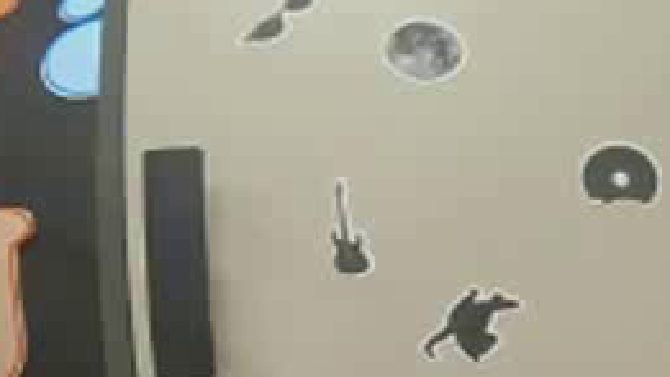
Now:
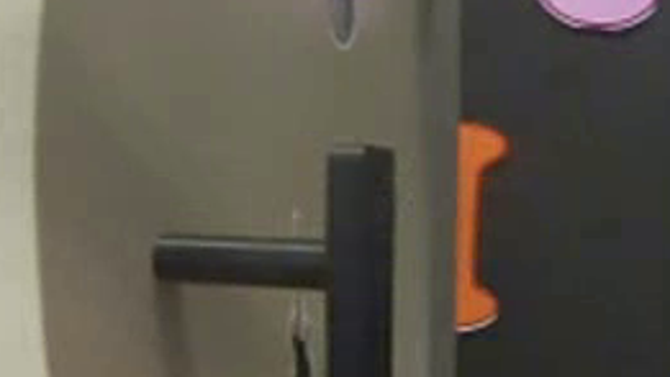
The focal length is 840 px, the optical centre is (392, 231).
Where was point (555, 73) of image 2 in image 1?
out of view
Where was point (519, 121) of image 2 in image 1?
out of view
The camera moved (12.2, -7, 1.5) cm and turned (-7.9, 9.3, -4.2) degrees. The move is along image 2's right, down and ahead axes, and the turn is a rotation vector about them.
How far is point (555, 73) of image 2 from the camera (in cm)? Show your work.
In image 1: out of view, so can't triangulate
Depth: about 102.8 cm
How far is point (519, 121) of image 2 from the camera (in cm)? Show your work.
In image 1: out of view, so can't triangulate
Depth: about 102.5 cm
